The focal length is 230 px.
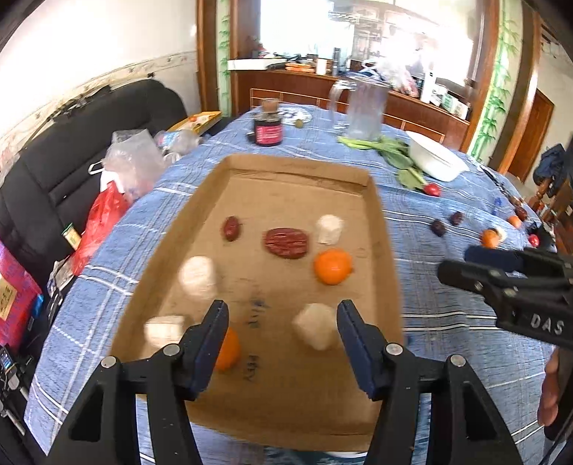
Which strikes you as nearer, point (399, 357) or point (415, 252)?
point (399, 357)

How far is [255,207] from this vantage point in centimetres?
27.6

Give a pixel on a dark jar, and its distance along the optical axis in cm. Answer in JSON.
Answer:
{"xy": [268, 130], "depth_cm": 38.5}

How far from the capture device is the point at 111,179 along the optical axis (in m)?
0.570

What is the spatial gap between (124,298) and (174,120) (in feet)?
3.839

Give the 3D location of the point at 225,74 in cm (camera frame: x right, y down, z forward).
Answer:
(-37.9, -100.2, 115.4)

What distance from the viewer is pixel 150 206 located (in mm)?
261

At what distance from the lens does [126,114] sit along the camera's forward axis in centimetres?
75.5

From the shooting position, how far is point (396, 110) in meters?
0.795

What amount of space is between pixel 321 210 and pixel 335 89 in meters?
0.277

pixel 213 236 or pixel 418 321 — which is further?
pixel 213 236

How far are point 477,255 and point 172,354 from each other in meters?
0.221

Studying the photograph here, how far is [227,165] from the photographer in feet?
1.004

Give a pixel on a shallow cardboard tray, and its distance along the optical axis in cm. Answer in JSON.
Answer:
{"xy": [295, 167], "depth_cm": 30.1}

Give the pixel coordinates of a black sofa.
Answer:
[42, 172]

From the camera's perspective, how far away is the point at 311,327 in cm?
14.7

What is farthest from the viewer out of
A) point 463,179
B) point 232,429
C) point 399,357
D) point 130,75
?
point 130,75

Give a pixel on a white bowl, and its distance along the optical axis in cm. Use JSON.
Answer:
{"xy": [435, 158], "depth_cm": 33.7}

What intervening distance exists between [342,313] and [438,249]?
0.232 m

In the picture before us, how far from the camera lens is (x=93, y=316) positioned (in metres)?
0.148

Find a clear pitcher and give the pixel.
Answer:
(366,109)

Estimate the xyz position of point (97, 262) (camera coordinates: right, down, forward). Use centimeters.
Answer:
(-21.2, 3.0, 19.1)
